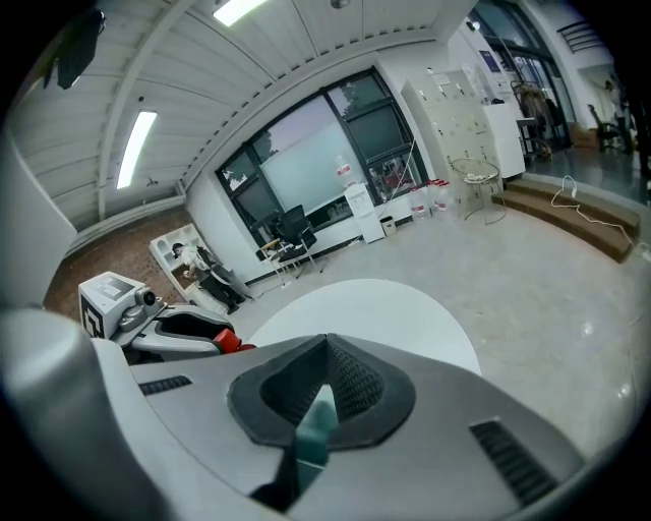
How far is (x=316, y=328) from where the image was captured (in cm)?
33.8

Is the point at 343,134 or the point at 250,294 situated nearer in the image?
the point at 343,134

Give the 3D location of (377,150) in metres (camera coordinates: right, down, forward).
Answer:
(0.807, -1.758, 2.140)

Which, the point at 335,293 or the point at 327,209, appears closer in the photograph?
the point at 335,293

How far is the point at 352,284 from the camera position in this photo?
41.2 centimetres

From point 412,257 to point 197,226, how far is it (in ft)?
14.128

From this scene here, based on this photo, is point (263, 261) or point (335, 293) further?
point (263, 261)

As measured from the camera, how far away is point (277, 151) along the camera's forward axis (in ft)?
7.815

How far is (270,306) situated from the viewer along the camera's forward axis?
6.604 ft

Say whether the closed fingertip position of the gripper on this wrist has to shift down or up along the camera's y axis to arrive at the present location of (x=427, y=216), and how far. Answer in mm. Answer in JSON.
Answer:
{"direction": "up", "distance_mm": 671}

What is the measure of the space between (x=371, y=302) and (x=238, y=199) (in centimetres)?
352.6

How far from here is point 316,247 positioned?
2.786 m

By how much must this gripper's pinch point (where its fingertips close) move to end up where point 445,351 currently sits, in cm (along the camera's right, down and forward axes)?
(16.8, 7.5, 5.6)

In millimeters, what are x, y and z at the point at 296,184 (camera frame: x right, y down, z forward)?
(-571, -1330, 2600)

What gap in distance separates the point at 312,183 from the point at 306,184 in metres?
0.114

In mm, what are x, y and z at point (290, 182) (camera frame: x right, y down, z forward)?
(-686, -1378, 2600)

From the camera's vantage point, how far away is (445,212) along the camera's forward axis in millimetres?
1678

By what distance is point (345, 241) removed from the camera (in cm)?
262.2

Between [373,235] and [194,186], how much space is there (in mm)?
3811

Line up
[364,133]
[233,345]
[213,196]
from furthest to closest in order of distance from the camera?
1. [213,196]
2. [364,133]
3. [233,345]

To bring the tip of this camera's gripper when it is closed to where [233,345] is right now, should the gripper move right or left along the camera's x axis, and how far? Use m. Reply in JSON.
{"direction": "left", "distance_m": 0.099}

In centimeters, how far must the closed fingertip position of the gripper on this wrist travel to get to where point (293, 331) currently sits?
29.3

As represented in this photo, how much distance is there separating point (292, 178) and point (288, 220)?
89.0 centimetres

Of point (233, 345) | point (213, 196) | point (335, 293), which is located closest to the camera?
point (233, 345)

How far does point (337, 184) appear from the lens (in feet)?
8.185

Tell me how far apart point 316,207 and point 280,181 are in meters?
0.845

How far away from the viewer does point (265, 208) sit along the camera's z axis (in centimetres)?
289.2
